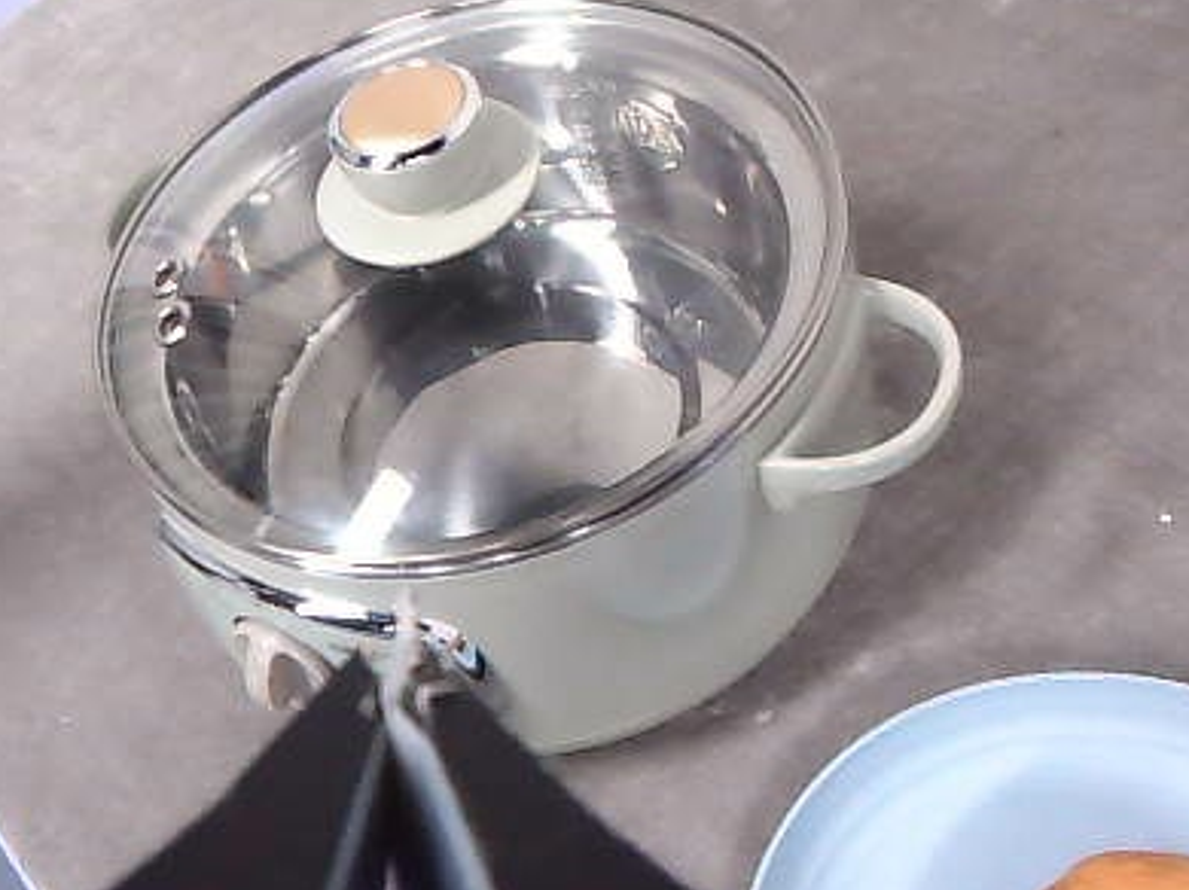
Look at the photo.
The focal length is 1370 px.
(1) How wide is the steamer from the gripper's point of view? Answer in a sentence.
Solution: In reality, the steamer is 9.0 in wide.
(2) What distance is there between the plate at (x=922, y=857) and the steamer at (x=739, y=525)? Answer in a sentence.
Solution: The steamer lies at a distance from the plate of about 4.6 in.
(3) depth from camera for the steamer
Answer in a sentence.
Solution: Along the camera's viewing axis, the steamer is 15.0 in out.
